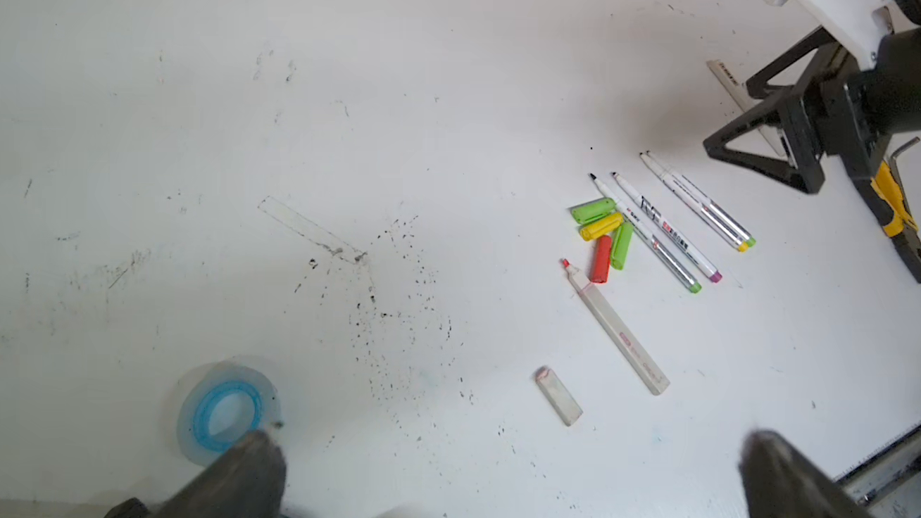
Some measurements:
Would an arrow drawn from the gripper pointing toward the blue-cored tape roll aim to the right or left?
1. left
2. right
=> 1
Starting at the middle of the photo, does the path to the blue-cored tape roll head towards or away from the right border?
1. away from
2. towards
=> 1
